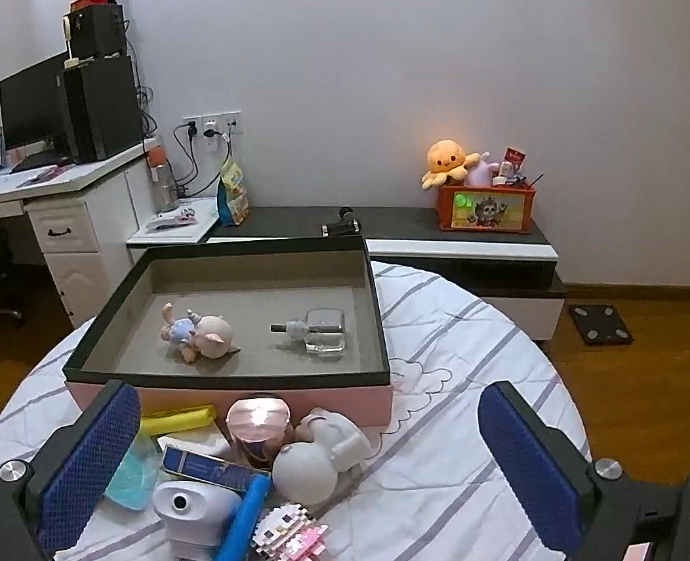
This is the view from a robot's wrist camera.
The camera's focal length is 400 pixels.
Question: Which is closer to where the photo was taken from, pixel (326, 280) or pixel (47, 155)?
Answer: pixel (326, 280)

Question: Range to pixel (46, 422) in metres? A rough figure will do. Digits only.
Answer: 0.29

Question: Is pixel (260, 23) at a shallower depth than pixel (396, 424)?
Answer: no

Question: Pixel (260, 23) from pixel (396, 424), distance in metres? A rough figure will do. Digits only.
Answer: 1.41

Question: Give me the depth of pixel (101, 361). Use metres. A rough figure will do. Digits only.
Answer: 0.34

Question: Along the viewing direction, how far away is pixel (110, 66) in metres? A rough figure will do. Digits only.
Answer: 1.11

